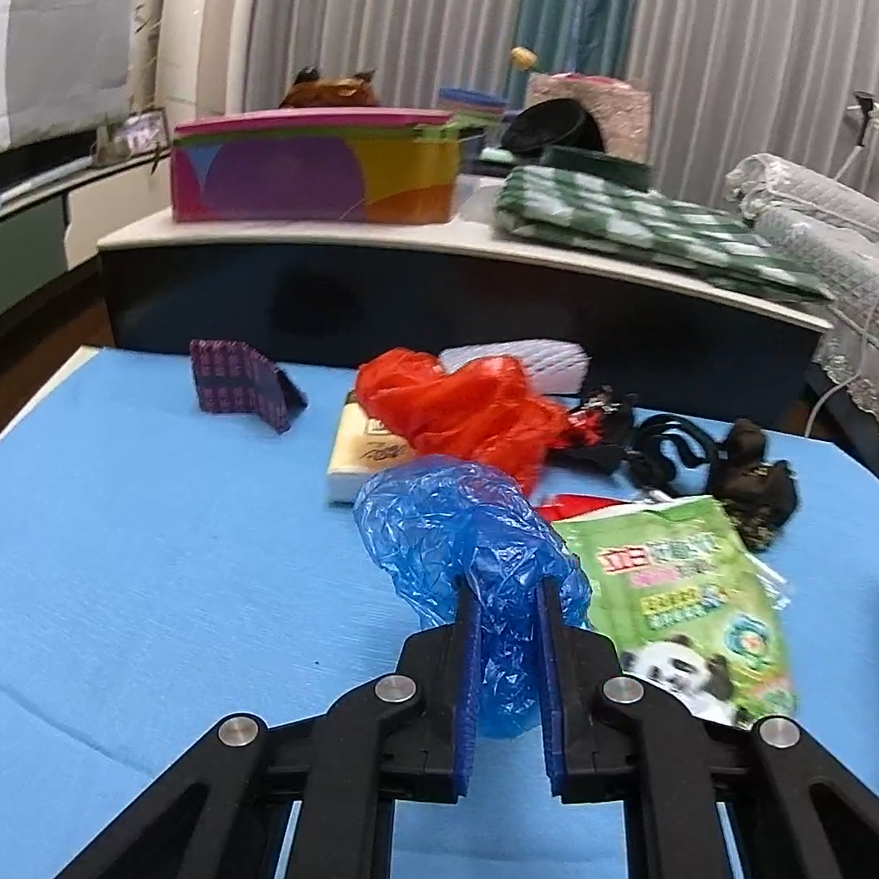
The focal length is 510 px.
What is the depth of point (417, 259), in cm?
30.8
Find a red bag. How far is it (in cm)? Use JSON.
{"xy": [480, 411], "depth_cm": 20.7}
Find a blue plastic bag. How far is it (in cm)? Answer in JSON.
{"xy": [434, 519], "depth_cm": 13.2}
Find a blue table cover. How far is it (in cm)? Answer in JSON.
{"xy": [144, 568], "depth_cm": 19.7}
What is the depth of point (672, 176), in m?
1.816
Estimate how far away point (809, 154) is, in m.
1.670
